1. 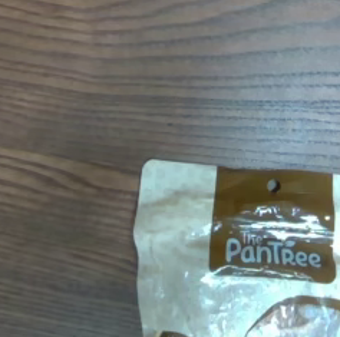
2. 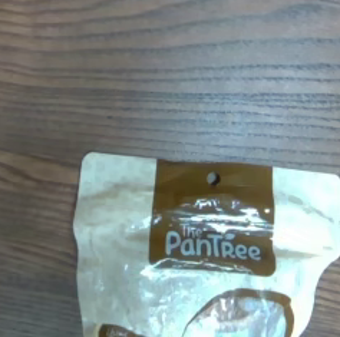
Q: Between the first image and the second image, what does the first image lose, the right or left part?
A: right
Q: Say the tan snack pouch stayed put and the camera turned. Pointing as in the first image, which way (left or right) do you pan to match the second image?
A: right
